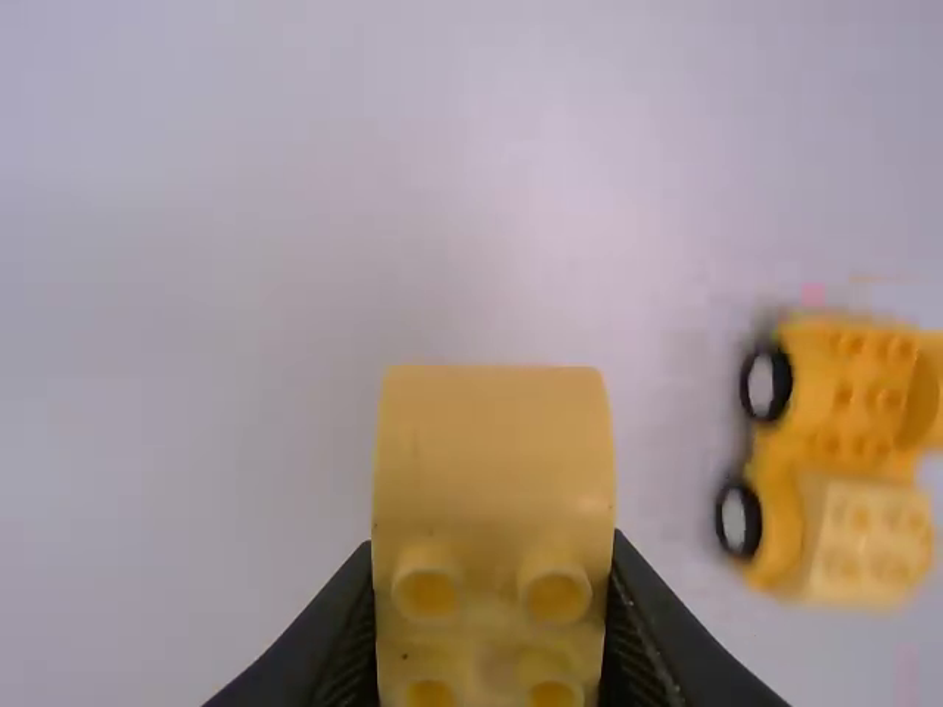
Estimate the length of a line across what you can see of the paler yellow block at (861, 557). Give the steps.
Actual size ≈ 3.8 cm
Endpoints: (857, 602), (870, 480)
Size in the image = √((870 − 857)² + (602 − 480)²) = 123 px
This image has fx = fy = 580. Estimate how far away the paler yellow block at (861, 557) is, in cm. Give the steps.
Distance from the camera = focal length × actual size ÷ size in the image = 580 × 3.8 ÷ 123 = 17.9 cm
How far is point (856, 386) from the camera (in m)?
0.178
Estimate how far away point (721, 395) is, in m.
0.202
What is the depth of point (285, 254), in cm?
19.2
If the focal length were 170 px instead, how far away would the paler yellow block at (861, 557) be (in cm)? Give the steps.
Distance from the camera = focal length × actual size ÷ size in the image = 170 × 3.8 ÷ 123 = 5.3 cm
